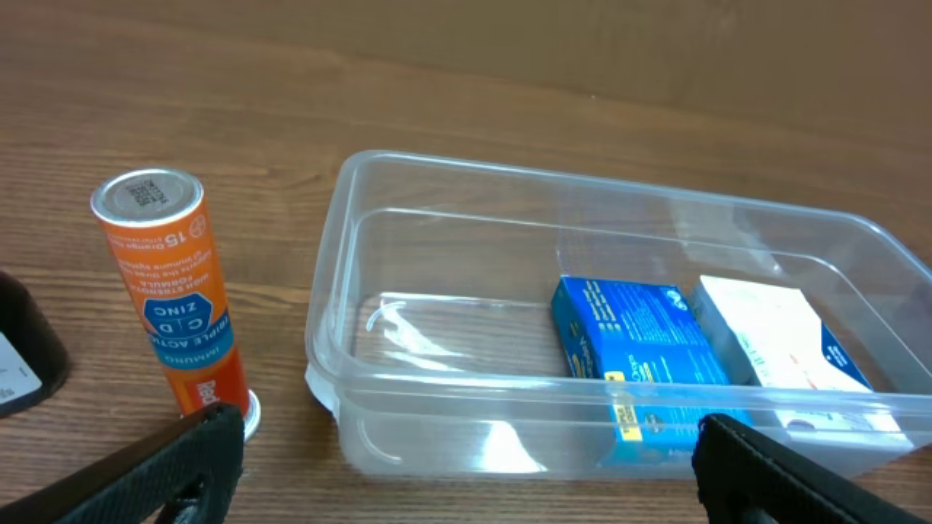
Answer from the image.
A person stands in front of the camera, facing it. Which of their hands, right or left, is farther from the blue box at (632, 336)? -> right
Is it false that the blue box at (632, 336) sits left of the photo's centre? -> yes
